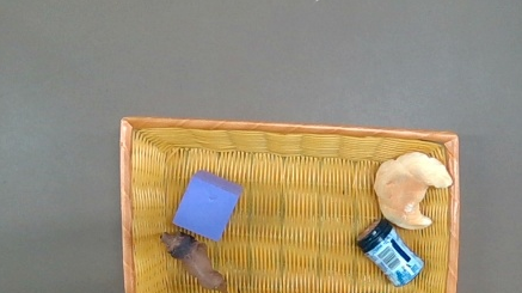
Prompt: Suppose you set the yellow basket @ x=306, y=176 and the purple-blue block @ x=210, y=197 one over the other. Which one could be fully concealed beneath the other, the yellow basket @ x=306, y=176 or the purple-blue block @ x=210, y=197?
Response: the purple-blue block

Prompt: If the yellow basket @ x=306, y=176 and the purple-blue block @ x=210, y=197 were each laid flat in a case, which would need the shorter case, the yellow basket @ x=306, y=176 or the purple-blue block @ x=210, y=197?
Response: the purple-blue block

